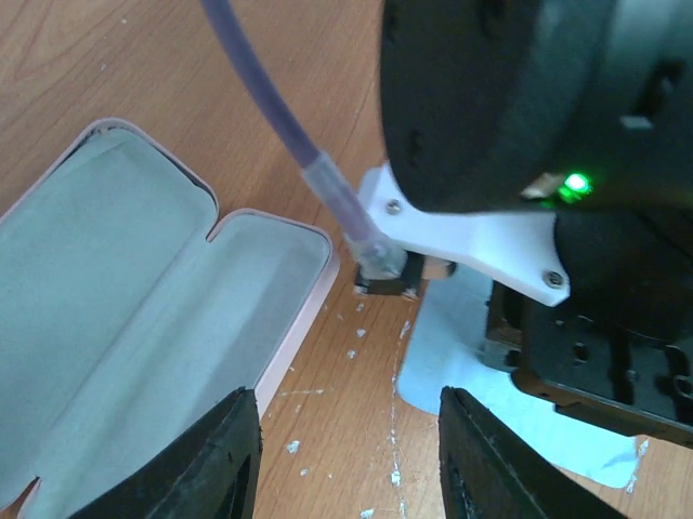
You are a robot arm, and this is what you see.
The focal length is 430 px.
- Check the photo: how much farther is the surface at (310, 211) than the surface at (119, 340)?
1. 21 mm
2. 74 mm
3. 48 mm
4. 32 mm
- 3
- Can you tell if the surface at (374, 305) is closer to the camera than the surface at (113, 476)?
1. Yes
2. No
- 2
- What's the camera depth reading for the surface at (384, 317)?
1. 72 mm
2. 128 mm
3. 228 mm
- 3
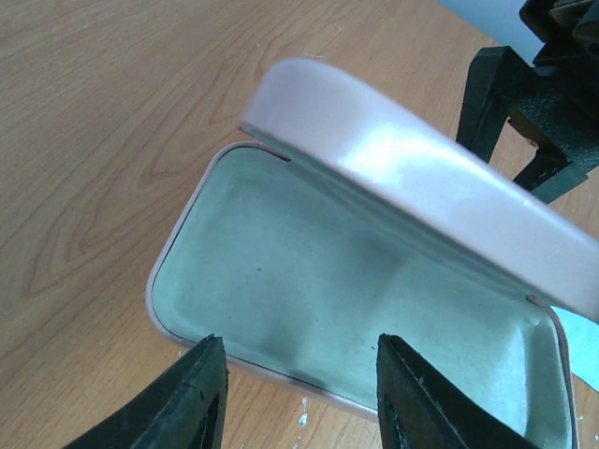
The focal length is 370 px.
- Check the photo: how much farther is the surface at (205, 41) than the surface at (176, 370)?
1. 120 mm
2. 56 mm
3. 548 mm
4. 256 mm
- 4
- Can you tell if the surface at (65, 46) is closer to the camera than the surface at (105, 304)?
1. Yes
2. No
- 2
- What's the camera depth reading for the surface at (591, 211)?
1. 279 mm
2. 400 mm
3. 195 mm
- 2
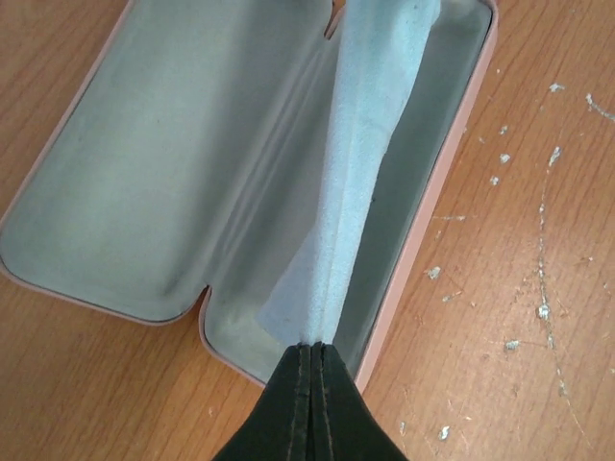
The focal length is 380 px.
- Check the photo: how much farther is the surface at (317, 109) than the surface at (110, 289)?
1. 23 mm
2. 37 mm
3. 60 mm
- 1
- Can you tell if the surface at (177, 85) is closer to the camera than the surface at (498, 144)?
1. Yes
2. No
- 1
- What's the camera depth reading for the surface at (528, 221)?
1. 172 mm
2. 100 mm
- 1
